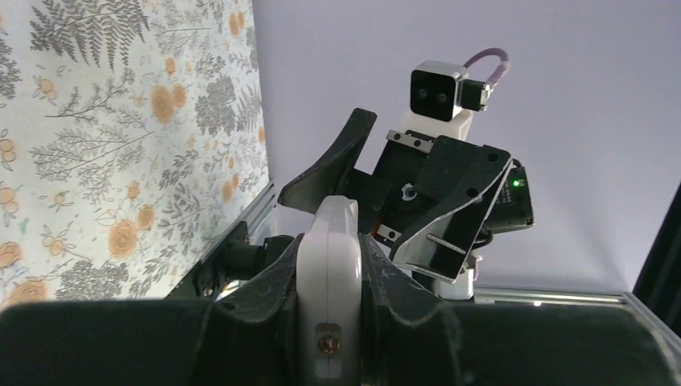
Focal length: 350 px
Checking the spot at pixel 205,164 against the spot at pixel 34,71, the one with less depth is the spot at pixel 34,71.
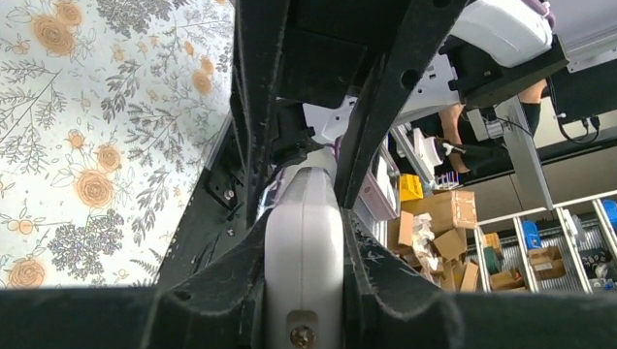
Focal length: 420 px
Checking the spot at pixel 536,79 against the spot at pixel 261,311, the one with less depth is the spot at pixel 261,311.
